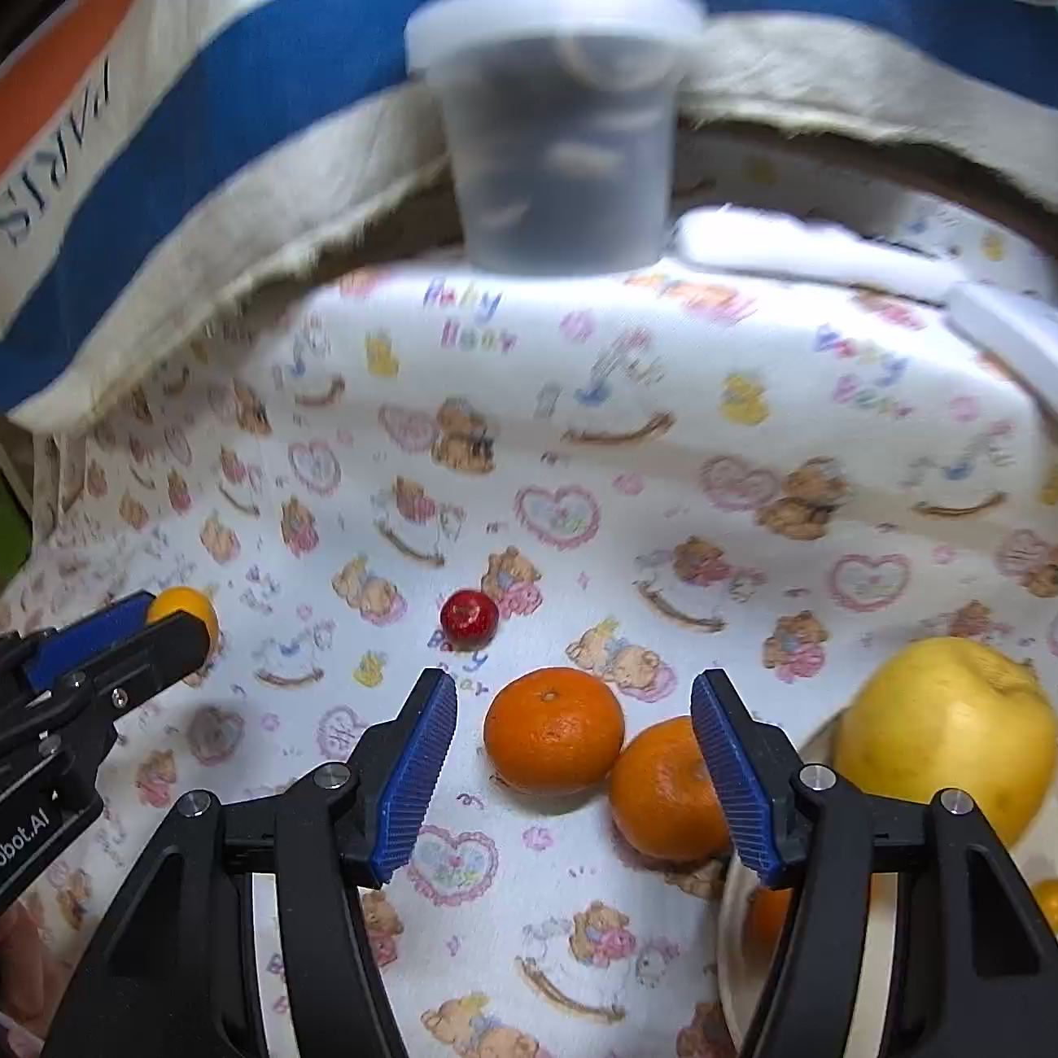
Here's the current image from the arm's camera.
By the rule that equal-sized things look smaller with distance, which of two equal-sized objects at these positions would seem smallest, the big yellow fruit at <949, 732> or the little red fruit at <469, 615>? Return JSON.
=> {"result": "the little red fruit"}
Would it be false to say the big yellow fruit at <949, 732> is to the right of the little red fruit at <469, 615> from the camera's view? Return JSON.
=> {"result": "no"}
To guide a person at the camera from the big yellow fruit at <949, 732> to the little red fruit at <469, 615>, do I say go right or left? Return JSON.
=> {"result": "left"}
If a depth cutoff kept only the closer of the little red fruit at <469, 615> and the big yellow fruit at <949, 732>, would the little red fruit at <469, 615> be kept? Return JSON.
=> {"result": "no"}
